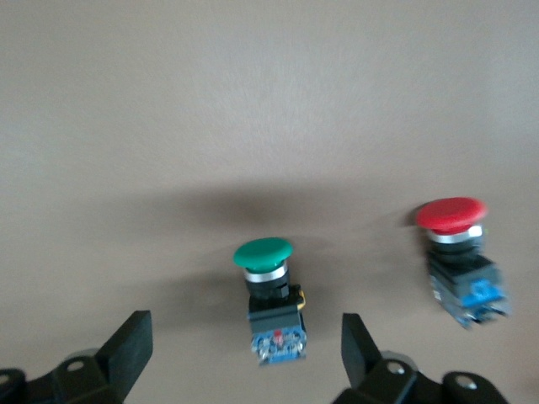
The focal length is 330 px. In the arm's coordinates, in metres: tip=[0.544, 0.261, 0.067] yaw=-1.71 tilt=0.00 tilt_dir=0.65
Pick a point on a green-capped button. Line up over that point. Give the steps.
Green-capped button: at (261, 256)
Going straight down, the gripper lands at: (254, 286)
Gap right in the image ≈ 0.004 m
Gap up in the image ≈ 0.021 m
Image right, in the arm's axes = (cos(yaw), sin(yaw)) = (cos(-1.71), sin(-1.71)) = (-0.139, -0.990)
Image up, in the arm's axes = (-sin(yaw), cos(yaw)) = (0.990, -0.139)
Move = gap right × image right + gap up × image up = 0.004 × (-0.139, -0.990) + 0.021 × (0.990, -0.139) = (0.020, -0.007) m
Target = tip + move = (0.544, 0.261) + (0.020, -0.007) = (0.564, 0.254) m
Distance to move = √(0.020² + (-0.007)²) = 0.021 m
Lined up to begin with (within 0.02 m)? 0.021 ≥ 0.02, so no
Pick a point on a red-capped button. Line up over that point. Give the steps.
Red-capped button: at (450, 215)
Going straight down, the gripper lands at: (254, 286)
Gap right in the image ≈ 0.123 m
Gap up in the image ≈ 0.047 m
Image right, in the arm's axes = (cos(yaw), sin(yaw)) = (cos(-1.71), sin(-1.71)) = (-0.139, -0.990)
Image up, in the arm's axes = (-sin(yaw), cos(yaw)) = (0.990, -0.139)
Move = gap right × image right + gap up × image up = 0.123 × (-0.139, -0.990) + 0.047 × (0.990, -0.139) = (0.029, -0.128) m
Target = tip + move = (0.544, 0.261) + (0.029, -0.128) = (0.573, 0.133) m
Distance to move = √(0.029² + (-0.128)²) = 0.131 m
Lined up to begin with (within 0.02 m)? 0.131 ≥ 0.02, so no
